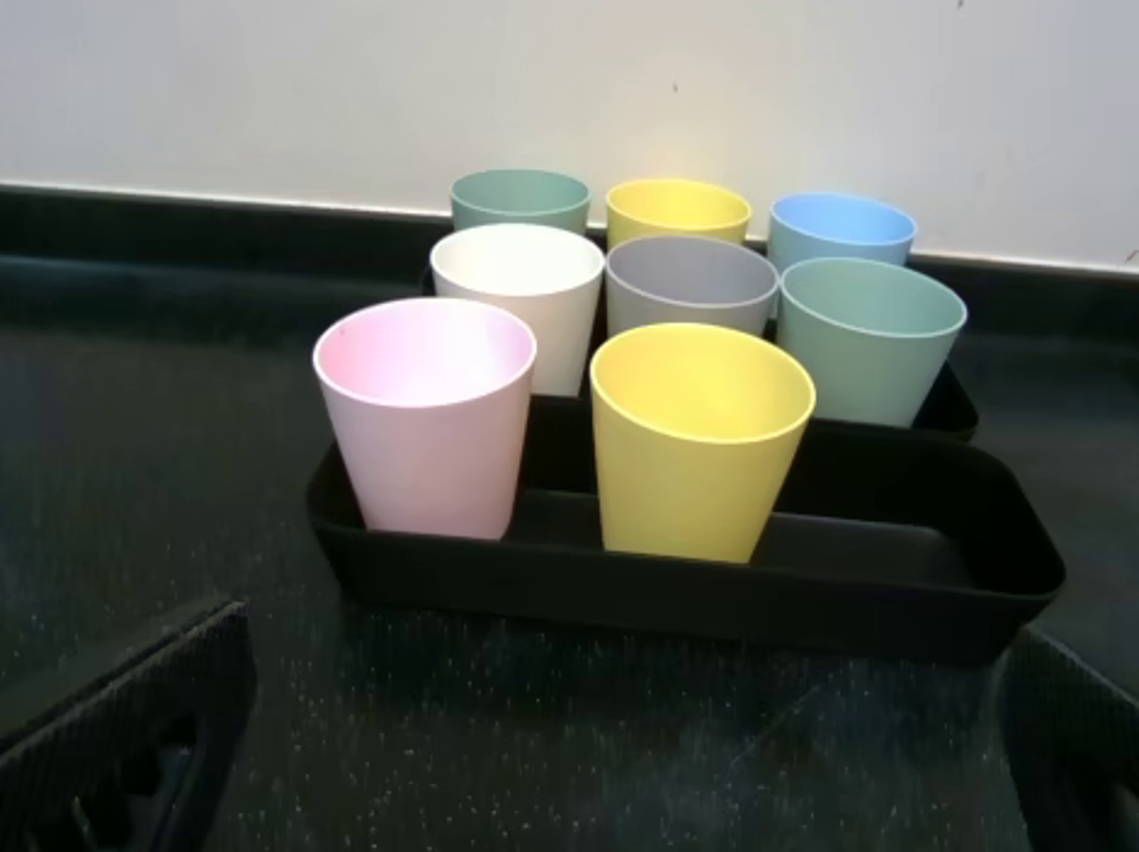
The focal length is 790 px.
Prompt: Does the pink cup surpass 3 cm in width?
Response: Yes.

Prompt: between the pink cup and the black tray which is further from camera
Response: black tray

